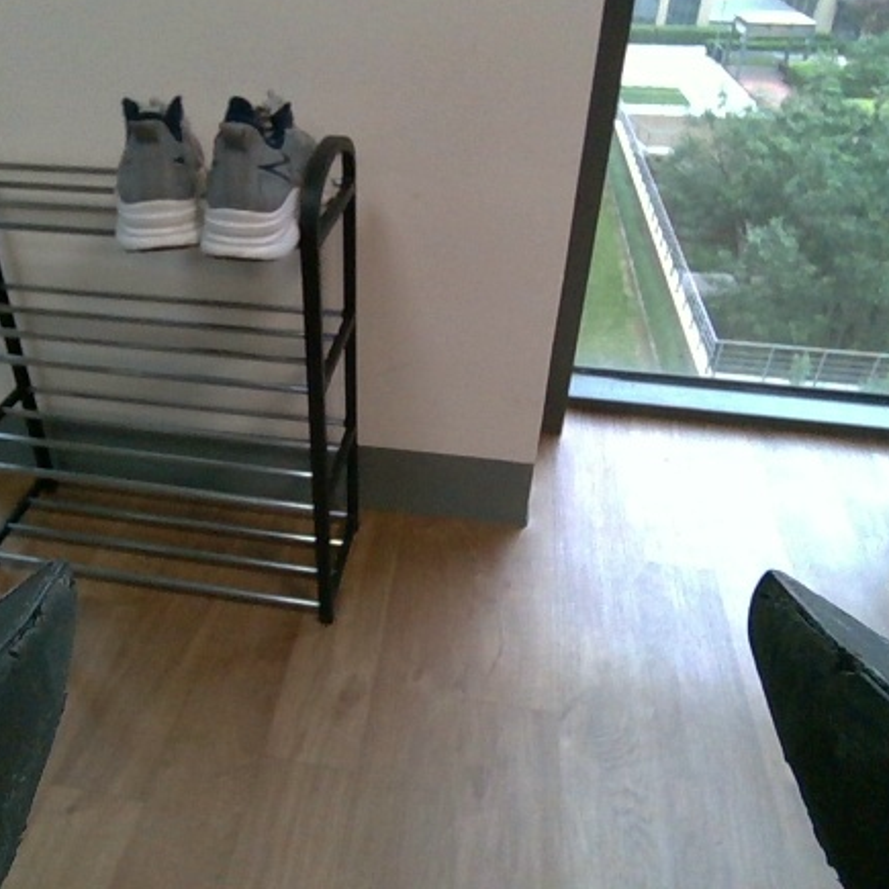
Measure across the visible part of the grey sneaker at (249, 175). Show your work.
Real size ~ 8.4 cm
Edges: (212, 169), (300, 185)
Apparent size = sqrt((300 - 212)**2 + (185 - 169)**2) = 89 px
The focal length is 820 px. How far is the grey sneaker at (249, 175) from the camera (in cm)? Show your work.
Depth = focal length * real size / apparent size = 820 * 8.4 / 89 = 77.4 cm
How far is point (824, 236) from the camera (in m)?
1.326
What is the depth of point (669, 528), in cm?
118.0
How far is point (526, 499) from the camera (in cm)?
119.2
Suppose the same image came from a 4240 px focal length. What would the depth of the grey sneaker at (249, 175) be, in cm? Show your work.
Depth = focal length * real size / apparent size = 4240 * 8.4 / 89 = 400.2 cm
